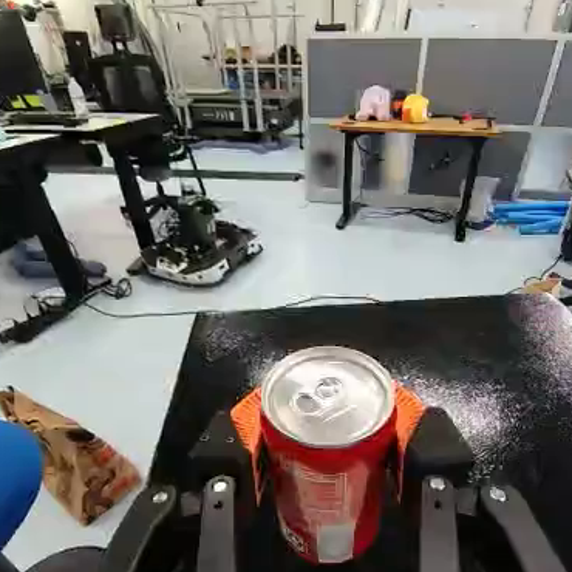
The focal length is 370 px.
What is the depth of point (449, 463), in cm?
13.1
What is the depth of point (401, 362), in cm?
38.5
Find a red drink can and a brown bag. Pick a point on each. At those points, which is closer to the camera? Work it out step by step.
Red drink can: at (328, 481), depth ~ 14.8 cm
Brown bag: at (71, 458), depth ~ 92.0 cm
Comparison: 14.8 < 92.0
Answer: red drink can
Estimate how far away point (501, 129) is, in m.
2.64
